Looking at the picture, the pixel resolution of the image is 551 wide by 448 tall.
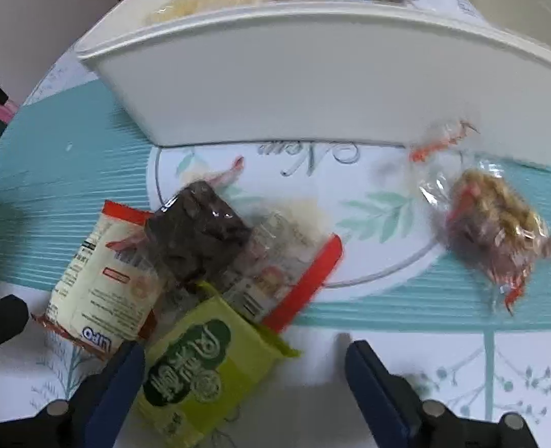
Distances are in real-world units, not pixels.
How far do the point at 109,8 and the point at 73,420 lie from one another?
158.2cm

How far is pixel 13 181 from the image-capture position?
213 millimetres

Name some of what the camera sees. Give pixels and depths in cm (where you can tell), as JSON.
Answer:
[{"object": "clear-wrapped nut snack", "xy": [494, 225]}, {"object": "green packet", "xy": [198, 373], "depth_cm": 10.4}, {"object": "white-and-red packet", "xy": [101, 281], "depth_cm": 13.0}, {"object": "clear red-edged wrapper", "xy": [269, 275]}]

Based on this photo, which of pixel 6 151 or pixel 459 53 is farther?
pixel 6 151

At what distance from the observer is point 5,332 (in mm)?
86

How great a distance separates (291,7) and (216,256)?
0.350ft

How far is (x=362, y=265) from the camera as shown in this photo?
0.14 metres

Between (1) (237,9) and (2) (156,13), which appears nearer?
(1) (237,9)

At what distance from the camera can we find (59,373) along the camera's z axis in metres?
0.12

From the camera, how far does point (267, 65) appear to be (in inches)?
5.01

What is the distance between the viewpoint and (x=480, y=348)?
0.11m

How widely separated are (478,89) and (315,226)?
10.9 cm

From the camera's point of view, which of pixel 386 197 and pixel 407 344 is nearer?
pixel 407 344

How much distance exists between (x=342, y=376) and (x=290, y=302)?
39 millimetres

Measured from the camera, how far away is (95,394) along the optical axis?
0.07m

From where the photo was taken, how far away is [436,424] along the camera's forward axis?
0.06 metres

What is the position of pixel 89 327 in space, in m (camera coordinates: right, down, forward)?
(-0.084, 0.046, 0.118)

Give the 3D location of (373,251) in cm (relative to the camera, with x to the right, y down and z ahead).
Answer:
(4.5, 1.2, 13.9)
